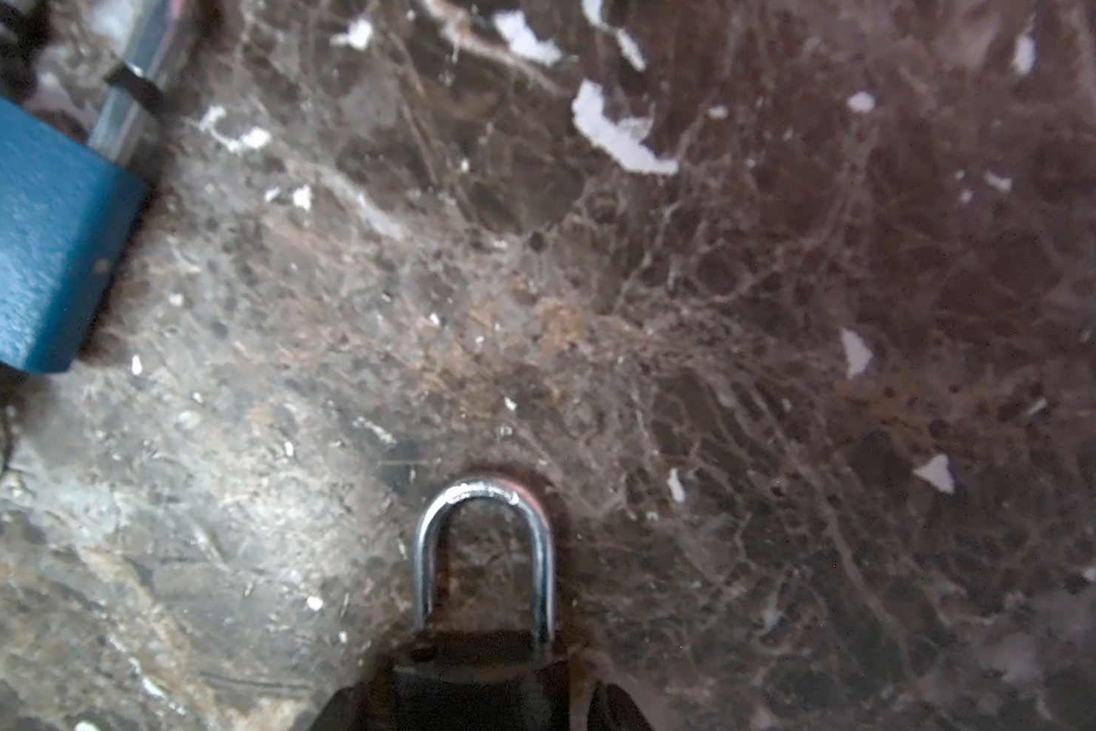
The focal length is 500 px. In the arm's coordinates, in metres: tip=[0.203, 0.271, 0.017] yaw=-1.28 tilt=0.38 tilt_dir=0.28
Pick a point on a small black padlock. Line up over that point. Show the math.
Small black padlock: at (481, 727)
Going straight down, the gripper lands at: (468, 715)
Offset right in the picture ≈ 0.002 m
Offset up in the picture ≈ 0.003 m
Picture right, in the arm's axes = (cos(yaw), sin(yaw)) = (cos(-1.28), sin(-1.28)) = (0.287, -0.958)
Picture up, in the arm's axes = (-sin(yaw), cos(yaw)) = (0.958, 0.287)
Move = offset right * picture right + offset up * picture up = 0.002 * (0.287, -0.958) + 0.003 * (0.958, 0.287) = (0.003, -0.001) m
New position = tip + move = (0.203, 0.271) + (0.003, -0.001) = (0.206, 0.270) m
Distance to move = sqrt(0.003^2 + (-0.001)^2) = 0.003 m
Lined up before moving (within 0.02 m)? 0.003 < 0.02, so yes
